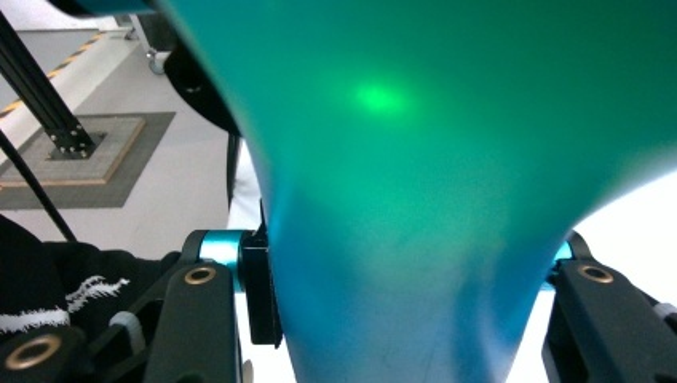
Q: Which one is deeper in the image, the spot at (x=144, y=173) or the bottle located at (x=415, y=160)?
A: The spot at (x=144, y=173)
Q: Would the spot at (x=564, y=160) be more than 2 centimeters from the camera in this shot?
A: Yes
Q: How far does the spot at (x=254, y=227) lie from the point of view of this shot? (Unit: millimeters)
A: ~315 millimeters
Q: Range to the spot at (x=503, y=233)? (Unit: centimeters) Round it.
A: ~5 centimeters
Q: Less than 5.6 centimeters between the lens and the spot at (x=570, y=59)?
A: Yes
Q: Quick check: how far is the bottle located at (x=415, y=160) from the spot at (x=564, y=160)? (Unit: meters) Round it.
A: ~0.02 meters
